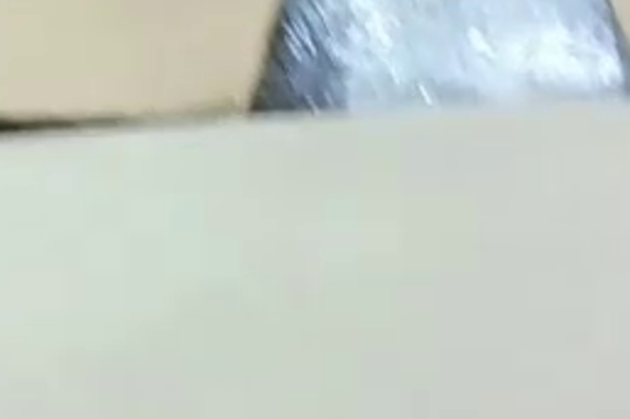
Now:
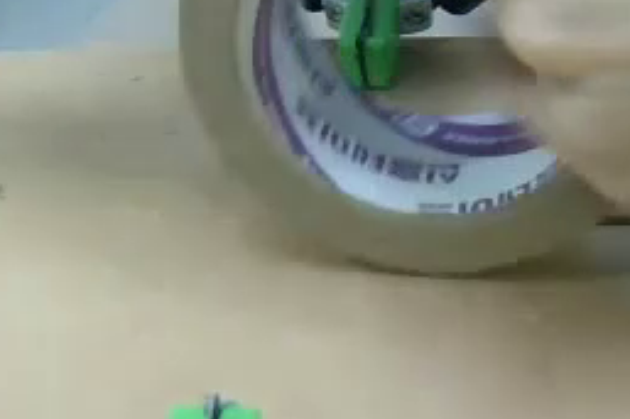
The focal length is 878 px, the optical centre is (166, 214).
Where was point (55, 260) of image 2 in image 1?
out of view
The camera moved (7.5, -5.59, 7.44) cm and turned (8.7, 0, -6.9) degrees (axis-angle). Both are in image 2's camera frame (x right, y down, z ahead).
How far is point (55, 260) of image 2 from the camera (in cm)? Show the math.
Same point in image 1: out of view, so can't triangulate
Depth: about 24.6 cm
